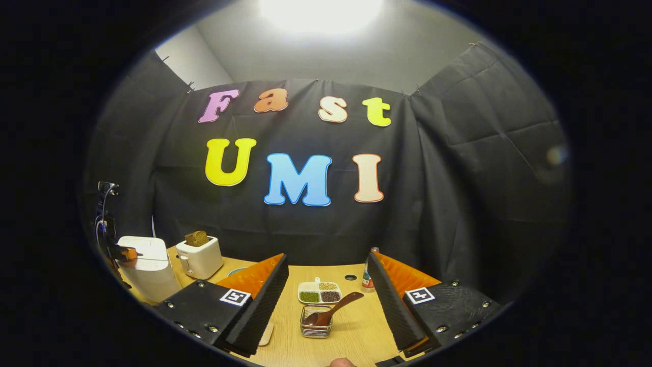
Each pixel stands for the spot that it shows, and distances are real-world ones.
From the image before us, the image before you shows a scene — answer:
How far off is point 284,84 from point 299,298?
56.00 inches

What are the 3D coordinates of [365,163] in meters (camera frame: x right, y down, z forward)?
(0.222, -0.150, 0.918)

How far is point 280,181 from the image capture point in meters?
0.85

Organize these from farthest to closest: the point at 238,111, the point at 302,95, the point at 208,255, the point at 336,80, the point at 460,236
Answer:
the point at 336,80 > the point at 302,95 > the point at 238,111 > the point at 460,236 > the point at 208,255

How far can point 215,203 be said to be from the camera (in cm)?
77.0

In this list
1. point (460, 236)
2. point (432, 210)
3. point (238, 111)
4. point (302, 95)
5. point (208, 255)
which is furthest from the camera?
point (302, 95)

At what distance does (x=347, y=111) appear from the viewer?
3.251 ft

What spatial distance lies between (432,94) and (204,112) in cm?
167.7

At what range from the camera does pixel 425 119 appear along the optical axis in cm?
91.1

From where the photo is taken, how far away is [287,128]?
2.965ft

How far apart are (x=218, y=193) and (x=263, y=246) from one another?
42.2 cm

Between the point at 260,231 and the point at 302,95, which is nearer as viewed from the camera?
the point at 260,231

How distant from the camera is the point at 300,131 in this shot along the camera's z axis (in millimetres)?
912

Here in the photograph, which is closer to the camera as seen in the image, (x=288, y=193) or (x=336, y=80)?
(x=288, y=193)

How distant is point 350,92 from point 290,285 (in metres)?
1.42

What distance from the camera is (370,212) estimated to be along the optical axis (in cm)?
86.8

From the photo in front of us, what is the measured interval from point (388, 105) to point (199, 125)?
1.39 m

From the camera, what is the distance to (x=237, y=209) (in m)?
0.79

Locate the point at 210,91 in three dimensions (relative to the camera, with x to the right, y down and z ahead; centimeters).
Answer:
(-93.6, -86.5, 82.6)

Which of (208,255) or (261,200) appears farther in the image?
(261,200)

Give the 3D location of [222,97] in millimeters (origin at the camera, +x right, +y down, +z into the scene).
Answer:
(-767, -741, 838)

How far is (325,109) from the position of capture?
38.23 inches

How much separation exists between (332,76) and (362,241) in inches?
78.26
